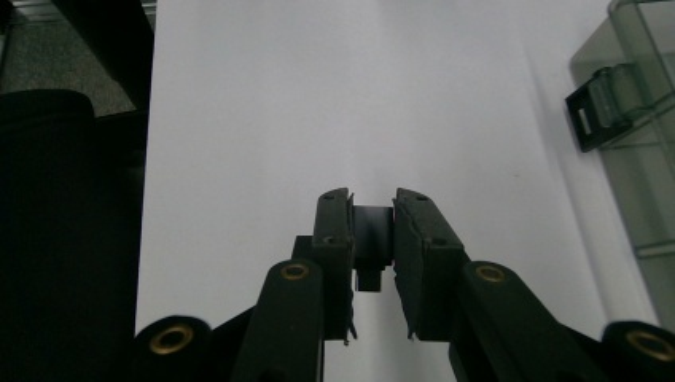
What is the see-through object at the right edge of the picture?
It is a clear plastic container with a dark latch.
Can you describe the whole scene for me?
A black two-fingered gripper reaches in from the bottom over a plain white surface, with a small dark piece between its fingertips. A clear container with a dark latch sits at the right edge. On the left, past the edge of the white surface, there are dark shapes and a patch of grey floor.
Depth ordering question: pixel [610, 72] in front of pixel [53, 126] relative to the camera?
Yes
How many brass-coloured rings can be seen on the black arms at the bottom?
There are four brass-coloured rings.
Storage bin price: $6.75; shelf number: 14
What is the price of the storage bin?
$6.75
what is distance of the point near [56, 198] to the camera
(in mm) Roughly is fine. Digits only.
185
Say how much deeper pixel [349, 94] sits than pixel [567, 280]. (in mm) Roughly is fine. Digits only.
31
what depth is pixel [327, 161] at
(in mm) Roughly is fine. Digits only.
163
